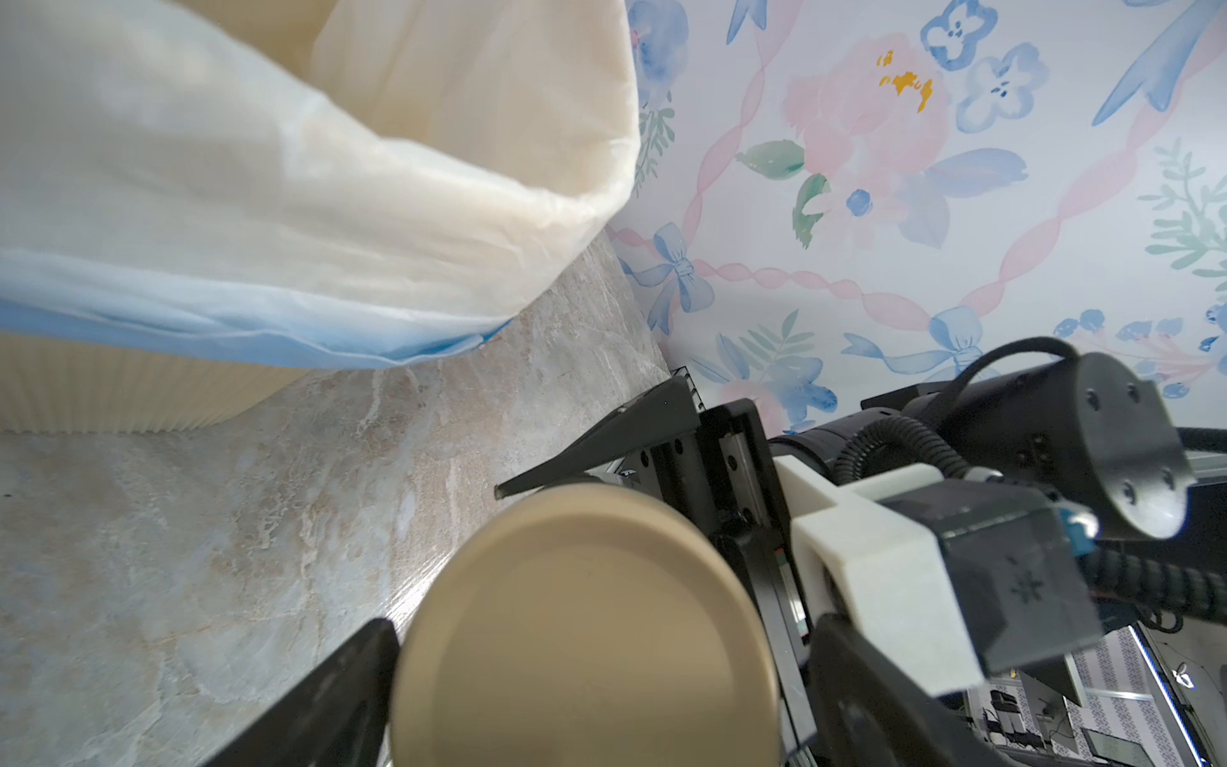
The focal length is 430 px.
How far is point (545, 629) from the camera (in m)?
0.083
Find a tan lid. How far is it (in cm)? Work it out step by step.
Pixel: (585, 650)
Endpoints: (411, 625), (760, 625)
Size in the image = 760 - 411 = 349 px
Physical size ≈ 6.7 cm
Depth = focal length · physical size / size in the image = 430 · 6.7 / 349 = 8.3 cm
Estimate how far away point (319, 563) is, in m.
0.291
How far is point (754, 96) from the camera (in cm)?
56.1
